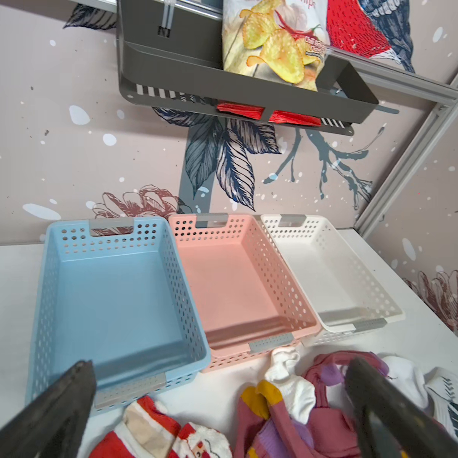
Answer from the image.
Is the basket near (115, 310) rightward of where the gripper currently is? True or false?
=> false
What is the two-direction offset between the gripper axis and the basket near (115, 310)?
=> It's 6.9 inches to the left and 9.5 inches down in the gripper's frame.
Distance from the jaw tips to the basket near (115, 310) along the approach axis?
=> I'd say 10.8 inches.
